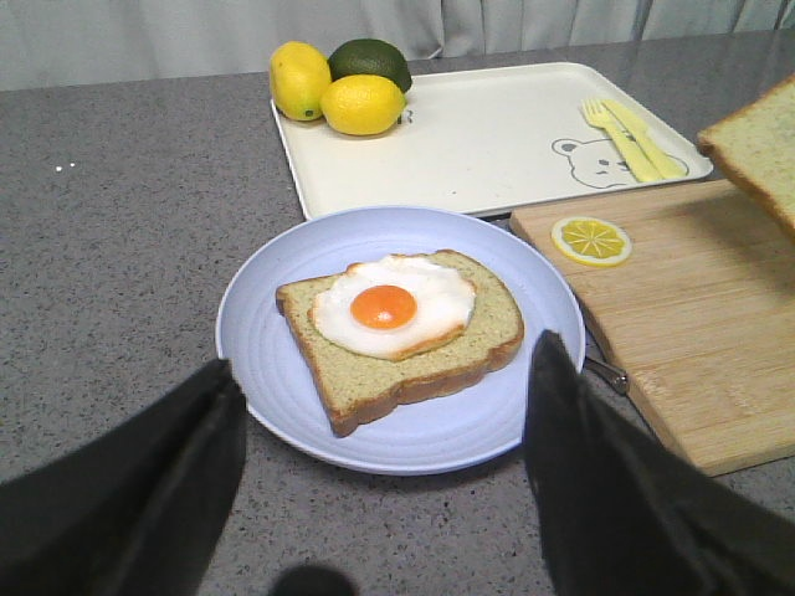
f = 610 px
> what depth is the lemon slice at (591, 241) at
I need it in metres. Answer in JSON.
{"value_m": 0.457}
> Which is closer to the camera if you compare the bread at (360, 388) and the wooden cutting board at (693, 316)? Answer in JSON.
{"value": "bread"}
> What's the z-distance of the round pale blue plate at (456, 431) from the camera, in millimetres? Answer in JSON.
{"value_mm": 345}
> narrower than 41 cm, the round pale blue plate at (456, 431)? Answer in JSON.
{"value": true}
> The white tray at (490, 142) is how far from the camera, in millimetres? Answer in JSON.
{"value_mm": 607}
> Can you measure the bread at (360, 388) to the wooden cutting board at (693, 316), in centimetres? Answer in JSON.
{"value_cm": 22.7}
